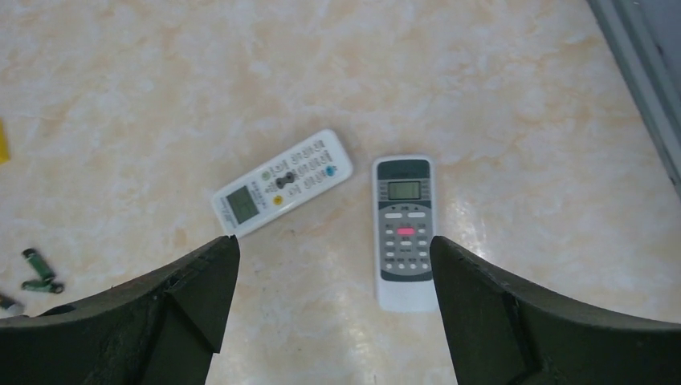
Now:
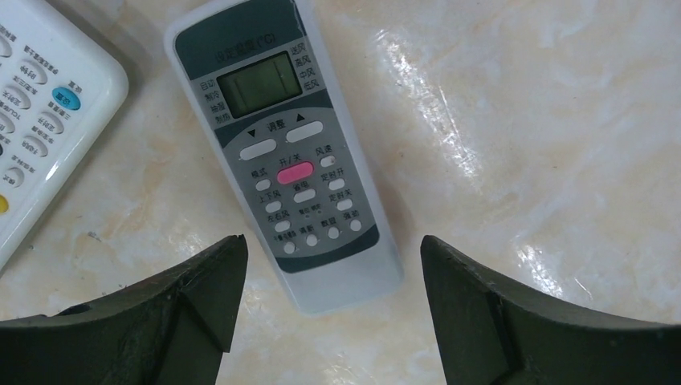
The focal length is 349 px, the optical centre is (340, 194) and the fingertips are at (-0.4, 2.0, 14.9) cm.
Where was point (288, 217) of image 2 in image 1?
[394, 250]
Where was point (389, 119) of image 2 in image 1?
[455, 224]
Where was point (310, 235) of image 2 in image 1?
[401, 263]
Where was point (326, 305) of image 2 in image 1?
[394, 306]
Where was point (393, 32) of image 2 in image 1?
[466, 188]
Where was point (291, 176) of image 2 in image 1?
[403, 232]
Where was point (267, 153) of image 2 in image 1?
[396, 218]
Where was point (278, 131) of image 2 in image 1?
[404, 210]
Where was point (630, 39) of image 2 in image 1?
[578, 225]
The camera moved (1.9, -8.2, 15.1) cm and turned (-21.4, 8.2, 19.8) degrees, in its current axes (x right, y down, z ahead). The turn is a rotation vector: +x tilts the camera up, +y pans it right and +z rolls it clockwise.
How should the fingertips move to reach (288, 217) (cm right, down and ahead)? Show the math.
In image 1: (394, 250)
Lens distortion: small
With the camera's turn undone = (394, 250) rotated by (21.4, -8.2, -19.8) degrees = (338, 107)
Parallax in y = 107 − 217 = -110 px
Pixels from centre = 107 − 194 = -87 px
Depth = (focal length × move down − pixels from centre × move ahead) ÷ parallax = (349 × (-8.2) − (-87) × 15.1) ÷ (-110) = (-2861.8 − (-1313.7)) ÷ (-110) = -1548.1 ÷ (-110) = 14.1 cm
Right of the camera = (x − centre x) × depth ÷ focal length = (288 − 340) × 14.1 ÷ 349 = -2.1 cm
Down from the camera = (y − centre y) × depth ÷ focal length = (217 − 194) × 14.1 ÷ 349 = 0.9 cm
Offset = (right, down, depth) − fingertips = (-2.1, 0.9, 14.1) − (-0.4, 2.0, 14.9) = (-1.7, -1.1, -0.8) cm
Between the fingers? maybe
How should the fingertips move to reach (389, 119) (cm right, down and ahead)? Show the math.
In image 1: (455, 224)
Lens distortion: small
With the camera's turn undone = (455, 224) rotated by (21.4, -8.2, -19.8) degrees = (388, 61)
Parallax in y = 61 − 119 = -58 px
Pixels from centre = 61 − 194 = -133 px
Depth = (focal length × move down − pixels from centre × move ahead) ÷ parallax = (349 × (-8.2) − (-133) × 15.1) ÷ (-58) = (-2861.8 − (-2008.3)) ÷ (-58) = -853.5 ÷ (-58) = 14.7 cm
Right of the camera = (x − centre x) × depth ÷ focal length = (389 − 340) × 14.7 ÷ 349 = 2.1 cm
Down from the camera = (y − centre y) × depth ÷ focal length = (119 − 194) × 14.7 ÷ 349 = -3.2 cm
Offset = (right, down, depth) − fingertips = (2.1, -3.2, 14.7) − (-0.4, 2.0, 14.9) = (2.5, -5.2, -0.2) cm
Between the fingers? no
